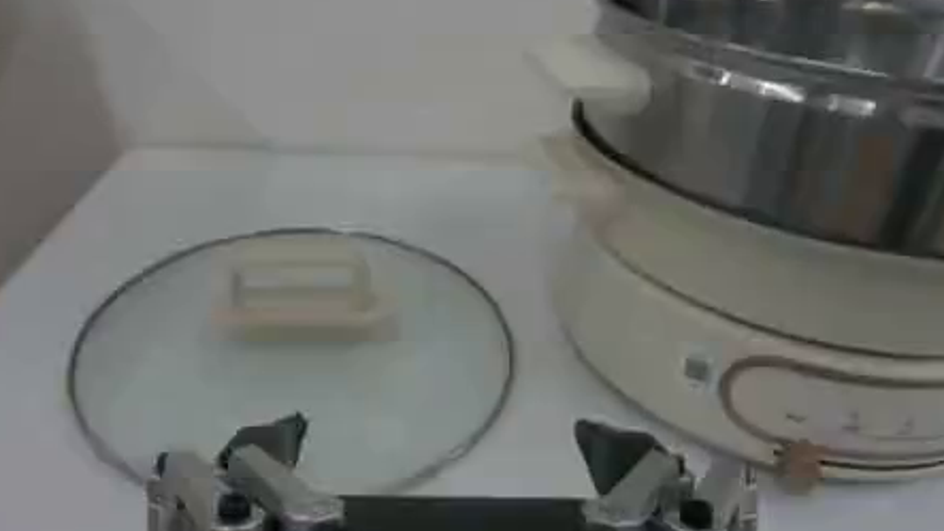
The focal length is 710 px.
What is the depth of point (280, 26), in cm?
69.2
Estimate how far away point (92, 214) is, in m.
0.626
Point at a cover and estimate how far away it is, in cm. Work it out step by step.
Position in the image: (290, 352)
Edges: (78, 340), (513, 376)
Span in the image = √((513 − 78)² + (376 − 340)²) = 436 px
Real span ≈ 28.8 cm
Depth = focal length × real span / span in the image = 710 × 28.8 / 436 = 46.9 cm
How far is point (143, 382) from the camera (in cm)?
43.5
